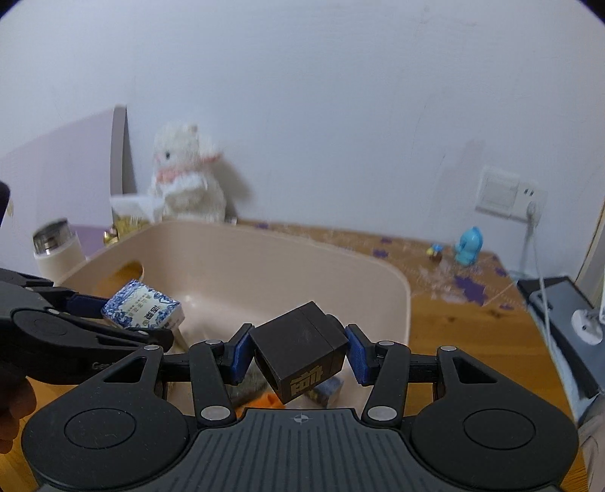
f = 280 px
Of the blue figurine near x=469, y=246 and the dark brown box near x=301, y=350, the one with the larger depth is the blue figurine.
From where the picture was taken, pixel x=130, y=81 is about 449 millimetres away.
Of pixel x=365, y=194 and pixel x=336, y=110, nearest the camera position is pixel x=336, y=110.
